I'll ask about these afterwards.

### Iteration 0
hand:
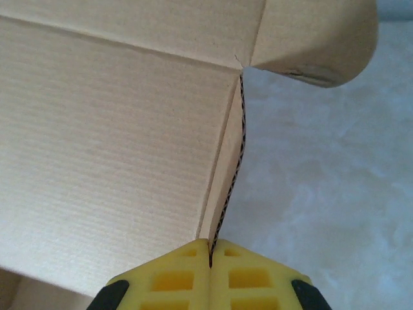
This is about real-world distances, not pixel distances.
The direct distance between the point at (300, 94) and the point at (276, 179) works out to 11.4cm.
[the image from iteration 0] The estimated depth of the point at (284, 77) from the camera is 31.9cm.
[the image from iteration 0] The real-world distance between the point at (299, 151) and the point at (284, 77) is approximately 10.0cm.

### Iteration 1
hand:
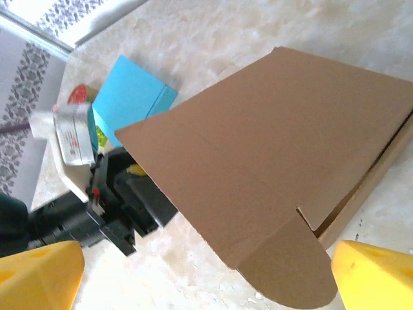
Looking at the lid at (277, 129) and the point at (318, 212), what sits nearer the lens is the point at (318, 212).

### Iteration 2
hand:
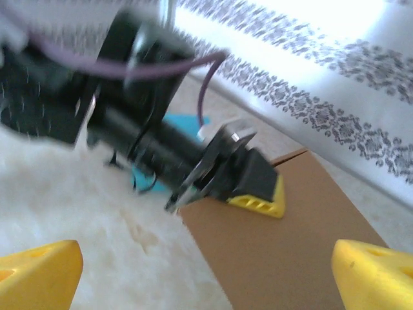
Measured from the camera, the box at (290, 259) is 22.3cm away.

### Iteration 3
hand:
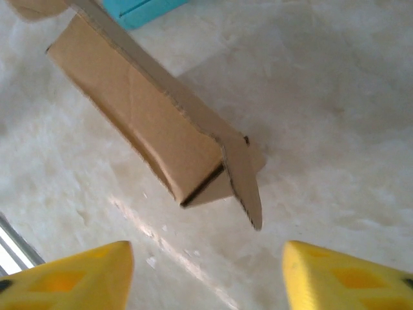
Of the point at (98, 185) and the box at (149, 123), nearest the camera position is the box at (149, 123).
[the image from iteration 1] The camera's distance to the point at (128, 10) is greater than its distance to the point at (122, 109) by 18.1cm.

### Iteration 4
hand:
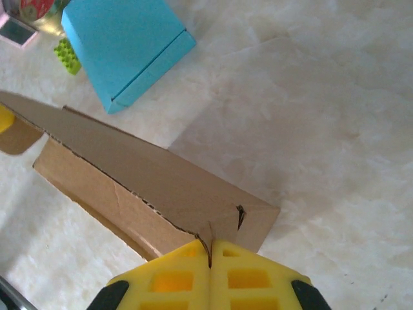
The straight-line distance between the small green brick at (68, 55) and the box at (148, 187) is 39.2cm.

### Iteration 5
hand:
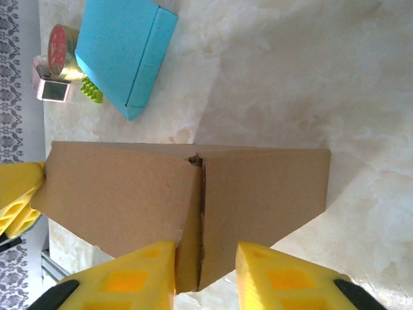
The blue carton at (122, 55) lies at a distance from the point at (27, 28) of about 54.0cm.
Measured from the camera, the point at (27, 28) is 67.5cm away.
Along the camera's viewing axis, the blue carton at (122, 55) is 34.0cm out.
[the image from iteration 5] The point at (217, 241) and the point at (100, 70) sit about 36.5cm from each other.
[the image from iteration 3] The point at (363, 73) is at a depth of 26.0cm.
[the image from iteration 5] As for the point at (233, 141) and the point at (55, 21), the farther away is the point at (55, 21).
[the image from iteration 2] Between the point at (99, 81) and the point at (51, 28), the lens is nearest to the point at (99, 81).
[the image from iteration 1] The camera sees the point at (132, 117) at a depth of 45.1cm.
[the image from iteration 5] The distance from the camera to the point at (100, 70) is 38.1cm.
